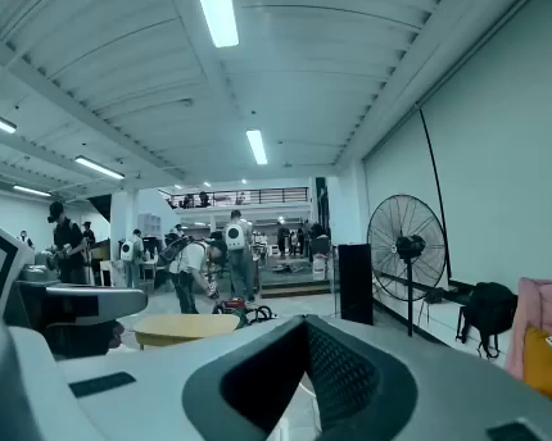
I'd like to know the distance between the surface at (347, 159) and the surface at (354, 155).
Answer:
roughly 0.419 m
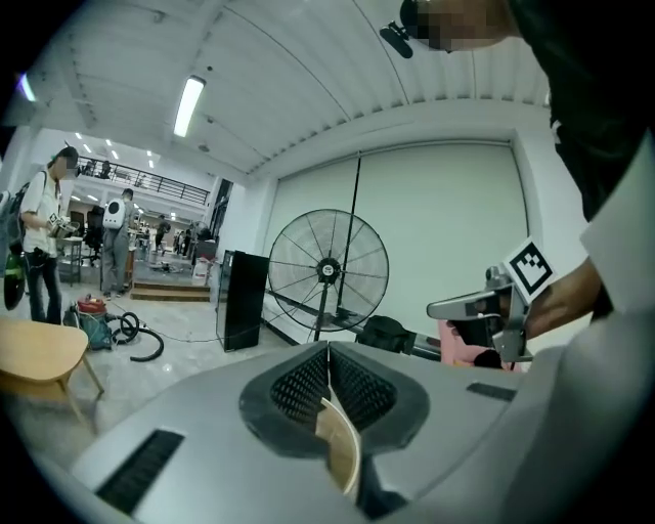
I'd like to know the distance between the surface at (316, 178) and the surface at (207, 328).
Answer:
roughly 2.672 m
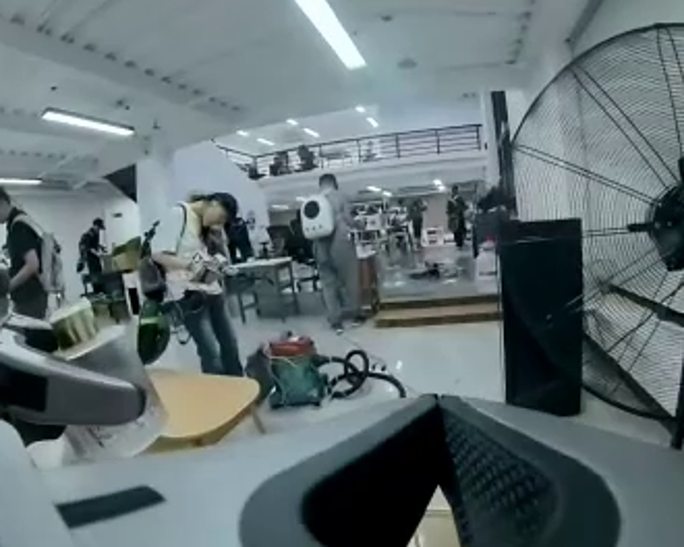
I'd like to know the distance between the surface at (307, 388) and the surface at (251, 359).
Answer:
roughly 0.406 m
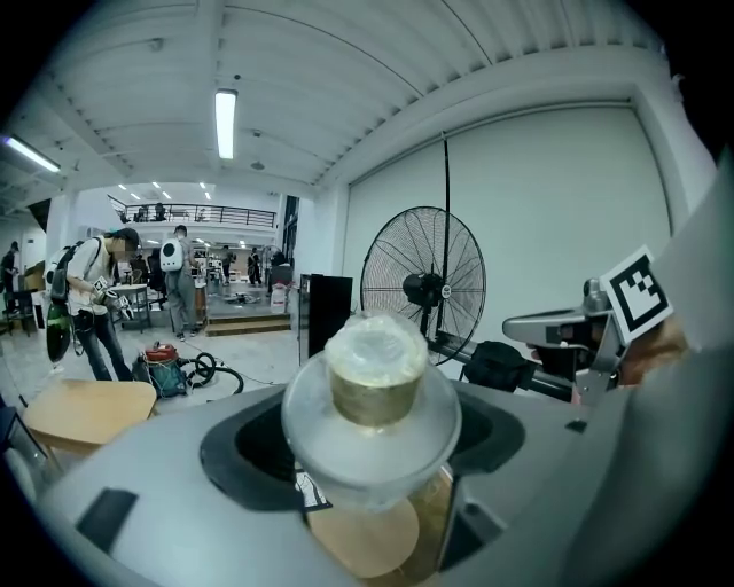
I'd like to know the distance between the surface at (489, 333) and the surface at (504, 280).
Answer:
roughly 0.434 m
